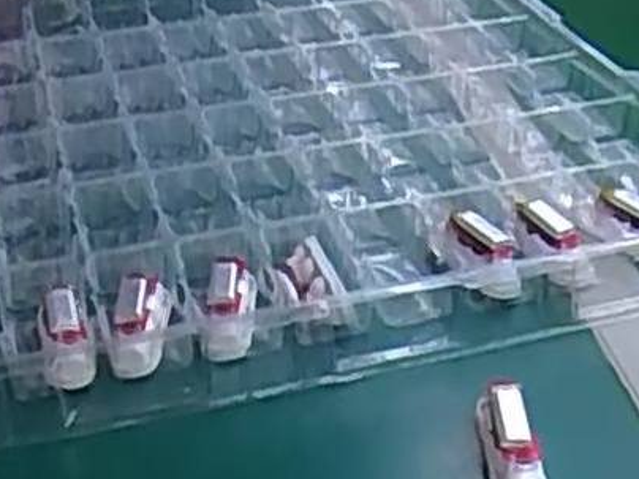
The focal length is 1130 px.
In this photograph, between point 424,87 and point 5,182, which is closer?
point 5,182

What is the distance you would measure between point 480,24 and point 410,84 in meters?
0.10

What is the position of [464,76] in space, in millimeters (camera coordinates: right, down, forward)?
(97, -110, 753)

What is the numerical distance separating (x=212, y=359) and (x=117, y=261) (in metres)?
0.08

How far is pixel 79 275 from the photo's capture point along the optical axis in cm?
54.5

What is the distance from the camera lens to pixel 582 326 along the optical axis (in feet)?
1.79

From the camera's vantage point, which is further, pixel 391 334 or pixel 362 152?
pixel 362 152

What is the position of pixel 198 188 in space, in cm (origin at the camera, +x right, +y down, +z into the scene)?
(-7.0, -3.0, 65.5)

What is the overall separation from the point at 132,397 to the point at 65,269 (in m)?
0.08

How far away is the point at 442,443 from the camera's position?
48.9cm

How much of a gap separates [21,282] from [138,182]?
94 mm

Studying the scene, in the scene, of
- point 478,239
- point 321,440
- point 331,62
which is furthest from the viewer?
point 331,62

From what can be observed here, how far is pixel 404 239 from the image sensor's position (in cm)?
60.3

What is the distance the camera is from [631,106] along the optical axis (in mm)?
703

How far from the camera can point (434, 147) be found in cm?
67.2

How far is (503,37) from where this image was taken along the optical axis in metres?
0.82

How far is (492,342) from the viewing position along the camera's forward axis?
1.750ft

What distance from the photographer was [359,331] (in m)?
0.54

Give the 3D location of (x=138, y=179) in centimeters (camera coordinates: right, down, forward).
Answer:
(-10.1, -3.4, 62.7)

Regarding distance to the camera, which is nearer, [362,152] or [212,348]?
[212,348]

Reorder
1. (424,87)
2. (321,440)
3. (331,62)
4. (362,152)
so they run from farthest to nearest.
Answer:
(331,62) > (424,87) > (362,152) > (321,440)

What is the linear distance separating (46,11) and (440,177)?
396mm

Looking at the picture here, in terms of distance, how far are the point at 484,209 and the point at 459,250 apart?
49 millimetres
